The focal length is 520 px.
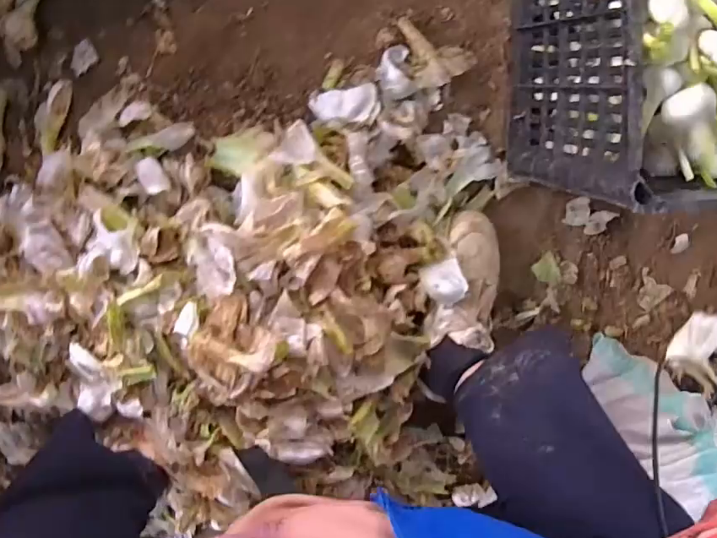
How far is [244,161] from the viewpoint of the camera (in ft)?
1.700

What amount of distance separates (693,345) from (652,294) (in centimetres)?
30.0

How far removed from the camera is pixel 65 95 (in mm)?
474

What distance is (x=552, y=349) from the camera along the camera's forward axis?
1.543 feet

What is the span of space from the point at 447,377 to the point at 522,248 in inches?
8.52

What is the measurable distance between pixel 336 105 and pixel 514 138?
0.223 metres

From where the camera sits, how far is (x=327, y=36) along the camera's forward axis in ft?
1.740

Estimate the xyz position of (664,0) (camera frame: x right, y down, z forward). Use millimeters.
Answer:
(259, -230, 346)

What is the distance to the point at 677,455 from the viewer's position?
58.9 centimetres

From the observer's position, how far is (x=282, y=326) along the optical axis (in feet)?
1.755

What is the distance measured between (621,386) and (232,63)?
0.714 metres

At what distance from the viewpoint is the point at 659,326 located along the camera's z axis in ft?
2.556

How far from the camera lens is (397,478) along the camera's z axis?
675 millimetres

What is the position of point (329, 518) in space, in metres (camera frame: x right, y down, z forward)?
(-0.024, 0.162, 0.310)

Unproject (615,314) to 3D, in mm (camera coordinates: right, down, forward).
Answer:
(399, 80, 745)

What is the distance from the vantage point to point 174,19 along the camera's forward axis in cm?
49.6

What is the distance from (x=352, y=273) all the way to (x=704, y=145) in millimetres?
399
